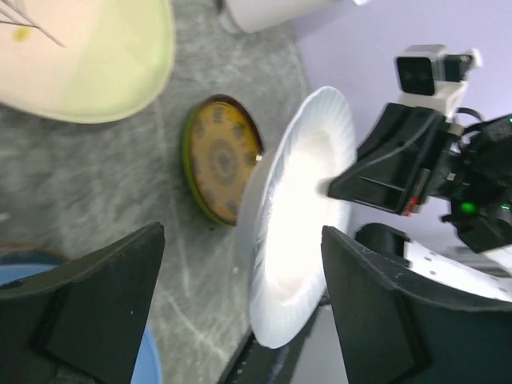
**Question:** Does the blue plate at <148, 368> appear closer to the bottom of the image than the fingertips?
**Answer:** yes

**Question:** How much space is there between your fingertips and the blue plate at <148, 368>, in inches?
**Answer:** approx. 6.0 in

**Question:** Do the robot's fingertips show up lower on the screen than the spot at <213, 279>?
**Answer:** no

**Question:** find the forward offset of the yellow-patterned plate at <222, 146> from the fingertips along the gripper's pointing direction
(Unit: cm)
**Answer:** approx. 19.8 cm

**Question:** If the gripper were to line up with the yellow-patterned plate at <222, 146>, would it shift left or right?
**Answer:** left

